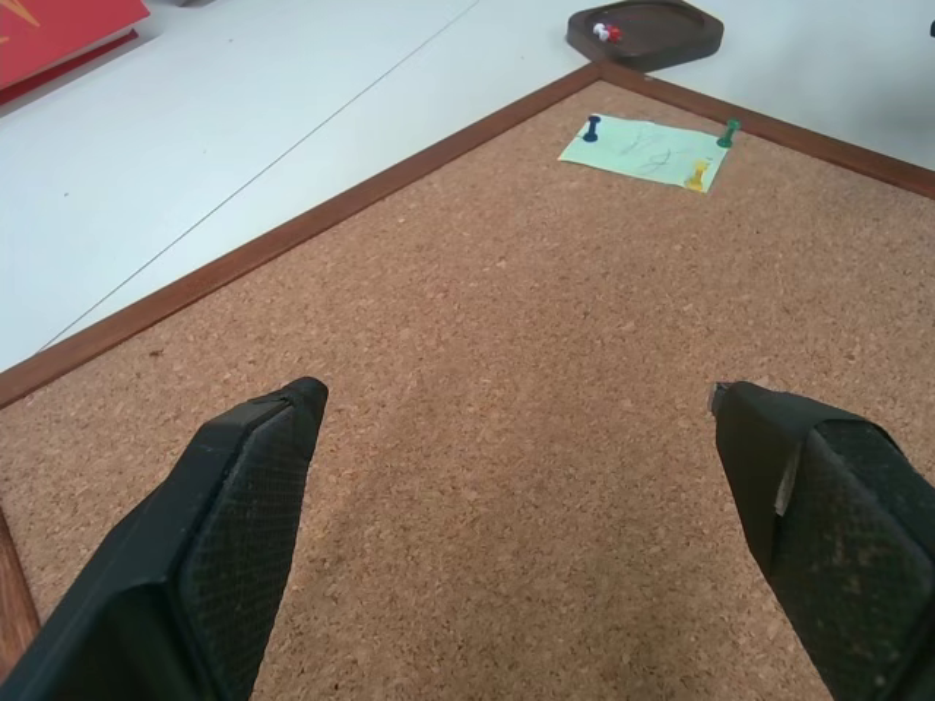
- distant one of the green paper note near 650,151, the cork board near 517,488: The green paper note
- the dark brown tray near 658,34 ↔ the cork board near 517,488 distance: 35.2 centimeters
